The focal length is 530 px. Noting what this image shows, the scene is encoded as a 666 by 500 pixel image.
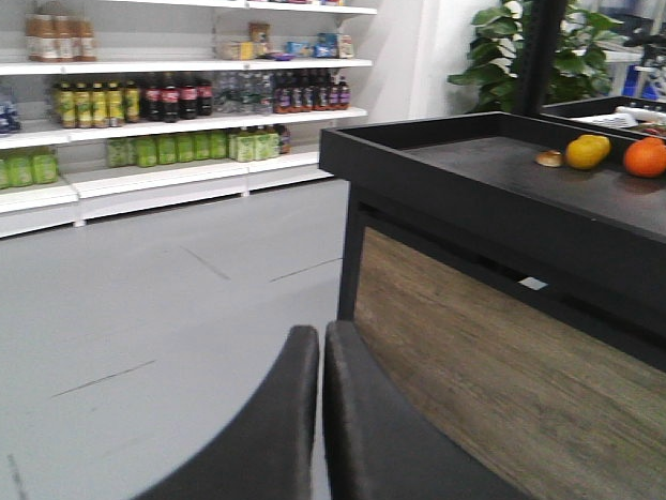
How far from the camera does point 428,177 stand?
103.1cm

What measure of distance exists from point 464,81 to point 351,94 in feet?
2.647

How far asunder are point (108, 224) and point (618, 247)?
7.474 feet

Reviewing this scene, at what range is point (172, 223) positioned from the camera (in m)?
2.581

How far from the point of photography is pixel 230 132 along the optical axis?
9.842 ft

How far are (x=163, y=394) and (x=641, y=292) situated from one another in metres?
1.194

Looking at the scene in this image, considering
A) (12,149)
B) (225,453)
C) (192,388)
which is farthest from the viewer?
(12,149)

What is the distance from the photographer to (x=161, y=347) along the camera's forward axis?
5.472ft

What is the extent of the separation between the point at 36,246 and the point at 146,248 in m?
0.449

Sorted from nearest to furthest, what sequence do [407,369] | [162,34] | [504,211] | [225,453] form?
[225,453], [504,211], [407,369], [162,34]

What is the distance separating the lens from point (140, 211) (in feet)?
8.780

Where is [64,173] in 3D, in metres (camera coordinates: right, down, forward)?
(-1.362, -0.387, 2.674)

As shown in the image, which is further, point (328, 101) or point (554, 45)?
point (328, 101)

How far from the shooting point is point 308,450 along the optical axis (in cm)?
8.4

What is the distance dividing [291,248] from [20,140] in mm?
1252

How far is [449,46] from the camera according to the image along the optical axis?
315.6cm

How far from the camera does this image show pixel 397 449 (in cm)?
7.8

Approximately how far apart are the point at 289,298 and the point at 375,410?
1.925m

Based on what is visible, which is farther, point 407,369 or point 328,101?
point 328,101

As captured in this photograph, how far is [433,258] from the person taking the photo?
1.159 metres

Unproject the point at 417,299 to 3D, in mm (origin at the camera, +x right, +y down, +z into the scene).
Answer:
(193, 113, 1225)

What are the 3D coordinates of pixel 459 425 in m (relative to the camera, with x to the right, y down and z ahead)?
(0.280, 0.388, 1.204)

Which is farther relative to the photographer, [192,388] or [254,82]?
[254,82]
